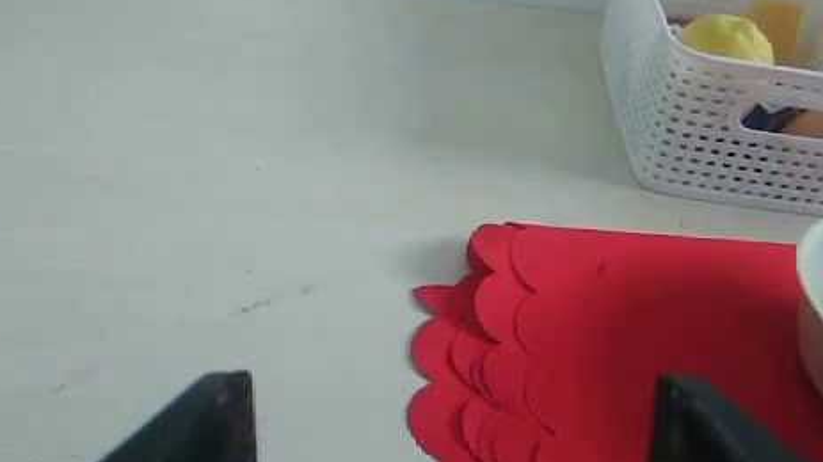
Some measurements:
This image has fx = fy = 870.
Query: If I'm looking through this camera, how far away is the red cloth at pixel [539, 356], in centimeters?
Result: 36.5 centimetres
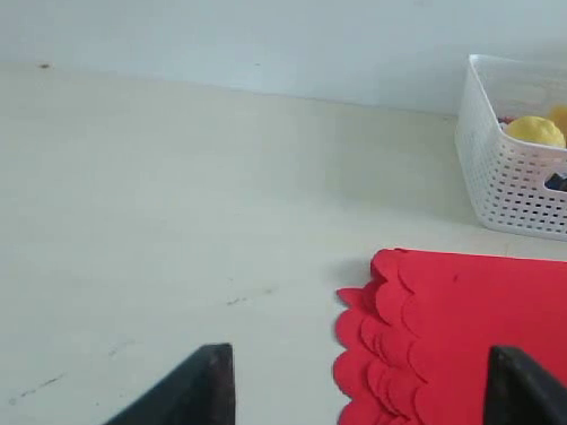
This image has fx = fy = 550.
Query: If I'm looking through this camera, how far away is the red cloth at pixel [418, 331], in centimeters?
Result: 36.8 centimetres
